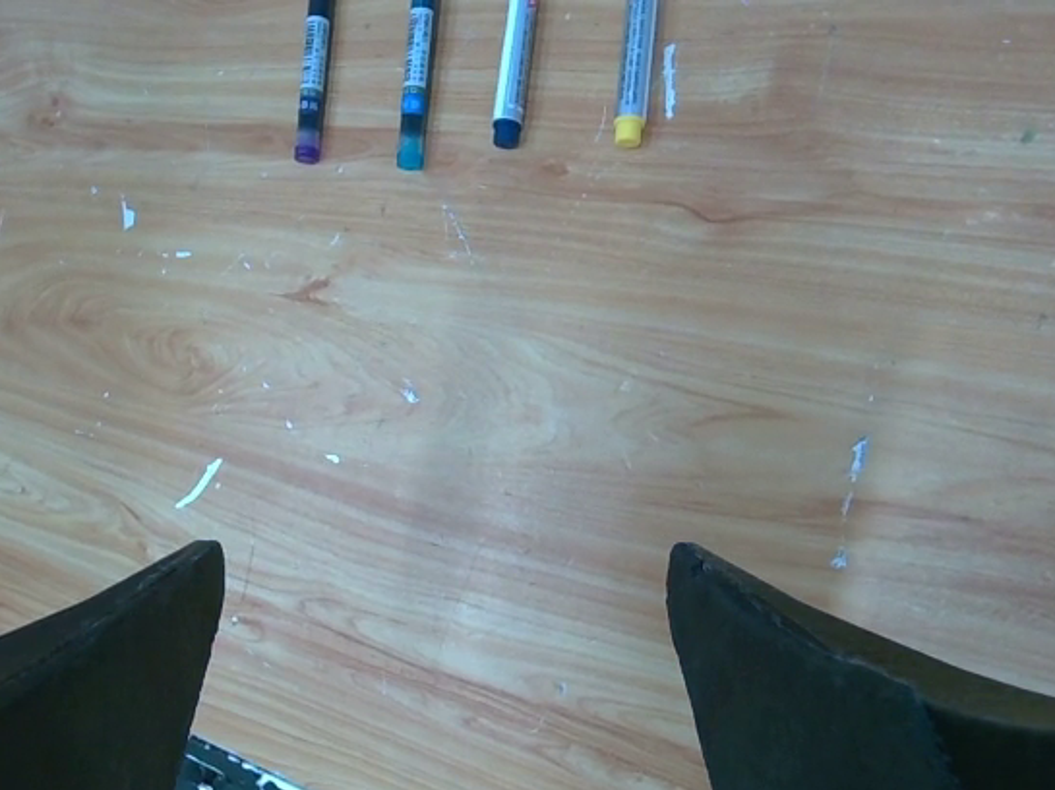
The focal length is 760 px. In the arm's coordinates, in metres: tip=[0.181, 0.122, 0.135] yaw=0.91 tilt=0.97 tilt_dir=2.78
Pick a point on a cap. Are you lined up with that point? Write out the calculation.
Cap: at (630, 126)
Going straight down, the gripper lands at: (575, 527)
Error right in the image ~ 0.022 m
Error up in the image ~ 0.138 m
Image right, in the arm's axes = (cos(yaw), sin(yaw)) = (cos(0.91), sin(0.91)) = (0.614, 0.790)
Image up, in the arm's axes = (-sin(yaw), cos(yaw)) = (-0.790, 0.614)
Move = error right * image right + error up * image up = 0.022 * (0.614, 0.790) + 0.138 * (-0.790, 0.614) = (-0.096, 0.102) m
New position = tip + move = (0.181, 0.122) + (-0.096, 0.102) = (0.085, 0.224) m
Length of the move = sqrt((-0.096)**2 + 0.102**2) = 0.140 m
Lined up (within 0.02 m)? 0.140 >= 0.02, so no
